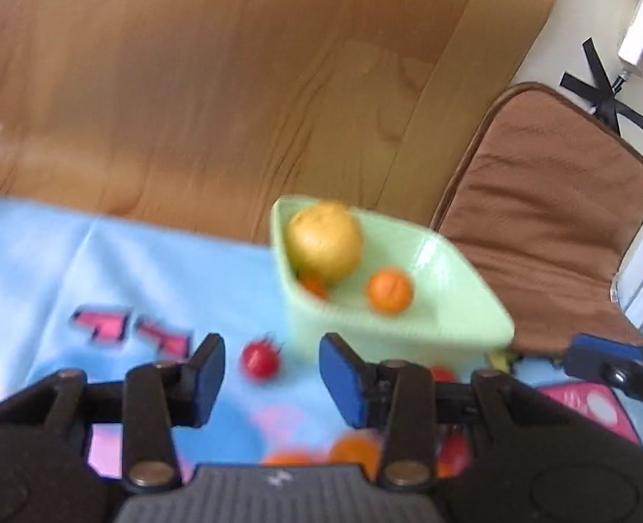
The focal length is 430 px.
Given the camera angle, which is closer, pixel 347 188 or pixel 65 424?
pixel 65 424

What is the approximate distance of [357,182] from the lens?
0.426m

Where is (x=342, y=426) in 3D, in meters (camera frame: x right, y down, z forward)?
(0.014, 0.096, 0.238)

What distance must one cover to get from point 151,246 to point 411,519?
314 mm

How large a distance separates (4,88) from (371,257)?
1.252 ft

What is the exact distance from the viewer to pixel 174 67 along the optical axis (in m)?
0.319

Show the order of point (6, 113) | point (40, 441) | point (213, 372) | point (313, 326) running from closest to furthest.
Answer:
point (40, 441), point (213, 372), point (313, 326), point (6, 113)

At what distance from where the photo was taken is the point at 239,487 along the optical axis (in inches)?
2.20

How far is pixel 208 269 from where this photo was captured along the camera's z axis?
1.069 feet

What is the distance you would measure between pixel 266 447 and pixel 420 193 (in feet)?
1.047

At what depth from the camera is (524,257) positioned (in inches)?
19.59

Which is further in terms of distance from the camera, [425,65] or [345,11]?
[425,65]

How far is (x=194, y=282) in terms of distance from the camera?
30.5 cm

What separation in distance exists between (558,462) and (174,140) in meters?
0.376

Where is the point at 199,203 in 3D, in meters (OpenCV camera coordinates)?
(-0.112, -0.054, 0.387)

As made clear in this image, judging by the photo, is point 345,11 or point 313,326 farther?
point 345,11

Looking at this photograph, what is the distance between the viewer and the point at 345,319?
0.783ft

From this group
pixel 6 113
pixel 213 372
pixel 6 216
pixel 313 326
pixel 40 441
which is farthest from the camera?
pixel 6 113

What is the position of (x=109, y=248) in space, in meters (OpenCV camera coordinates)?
(-0.160, -0.009, 0.300)

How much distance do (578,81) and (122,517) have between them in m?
0.535

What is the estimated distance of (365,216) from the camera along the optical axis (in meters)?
0.396

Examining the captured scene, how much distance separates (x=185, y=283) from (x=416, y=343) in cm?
16.6

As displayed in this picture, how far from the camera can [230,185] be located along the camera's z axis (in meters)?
0.397
